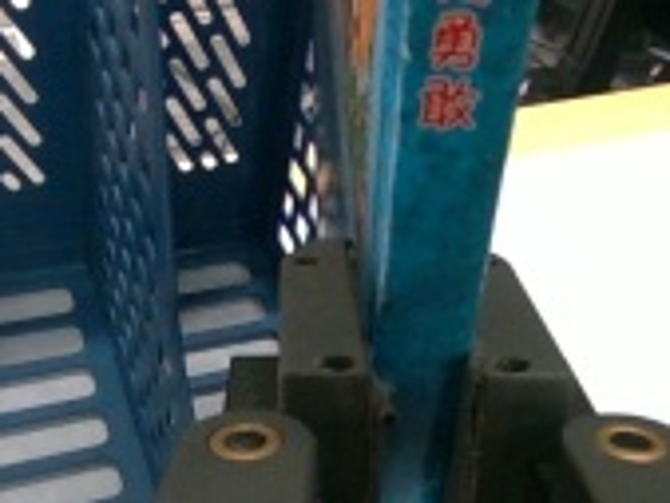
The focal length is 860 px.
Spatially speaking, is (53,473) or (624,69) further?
(624,69)

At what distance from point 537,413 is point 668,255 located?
425 millimetres

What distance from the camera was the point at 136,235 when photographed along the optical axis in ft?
0.904

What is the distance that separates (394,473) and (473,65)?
47mm

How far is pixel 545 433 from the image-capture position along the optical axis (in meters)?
0.084

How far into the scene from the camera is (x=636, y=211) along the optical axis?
0.500 metres

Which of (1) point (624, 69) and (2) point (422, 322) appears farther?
(1) point (624, 69)

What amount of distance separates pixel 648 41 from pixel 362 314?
176.5 cm

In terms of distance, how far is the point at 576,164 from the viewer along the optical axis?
1.732ft

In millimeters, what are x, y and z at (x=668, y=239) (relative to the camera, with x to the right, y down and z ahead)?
(187, -6, 486)

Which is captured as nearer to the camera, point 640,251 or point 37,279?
point 37,279

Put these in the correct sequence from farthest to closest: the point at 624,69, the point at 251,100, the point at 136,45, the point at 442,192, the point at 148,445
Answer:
1. the point at 624,69
2. the point at 251,100
3. the point at 148,445
4. the point at 136,45
5. the point at 442,192

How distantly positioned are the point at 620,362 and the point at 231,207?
19.8 centimetres

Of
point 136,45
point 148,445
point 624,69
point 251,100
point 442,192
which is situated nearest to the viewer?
point 442,192

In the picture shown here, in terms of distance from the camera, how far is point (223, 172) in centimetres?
38.9

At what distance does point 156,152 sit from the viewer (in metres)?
0.220

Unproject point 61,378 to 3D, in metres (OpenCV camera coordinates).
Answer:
(-0.112, 0.052, 0.350)

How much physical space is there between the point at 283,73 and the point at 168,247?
6.10 inches

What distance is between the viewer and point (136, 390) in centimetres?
32.4

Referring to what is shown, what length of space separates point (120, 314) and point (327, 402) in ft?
0.868

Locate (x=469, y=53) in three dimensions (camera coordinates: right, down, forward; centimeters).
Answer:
(1.1, -1.6, 7.2)

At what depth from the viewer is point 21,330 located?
36.5 cm

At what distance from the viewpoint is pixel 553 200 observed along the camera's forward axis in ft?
1.629
